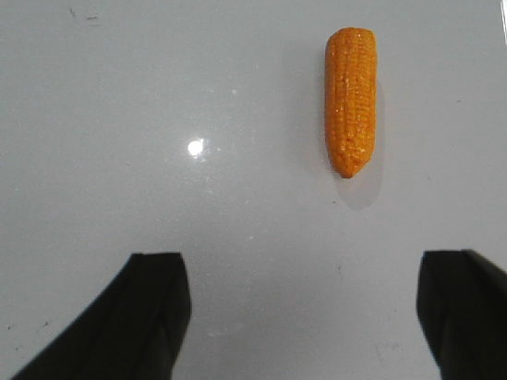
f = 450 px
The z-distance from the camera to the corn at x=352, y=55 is 369 millimeters.
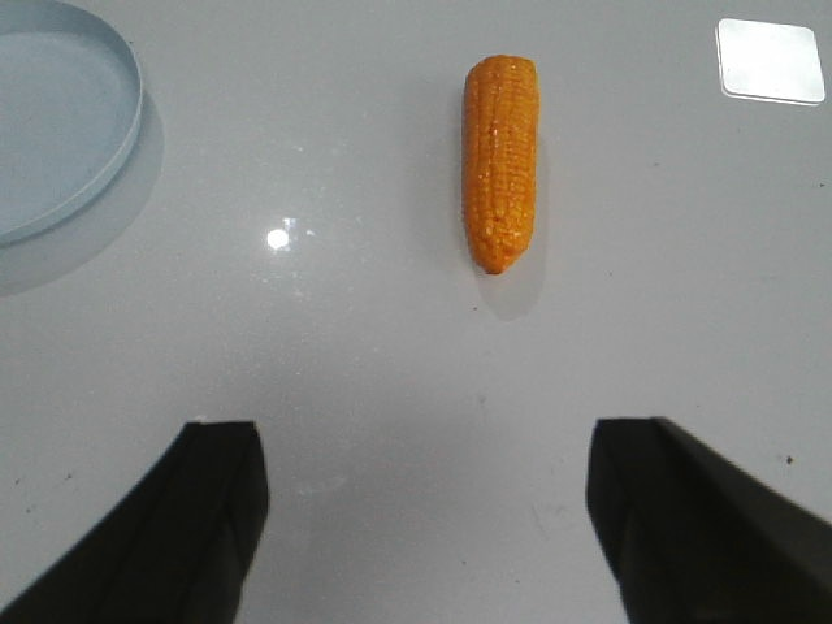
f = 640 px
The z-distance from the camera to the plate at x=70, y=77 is 410 millimeters.
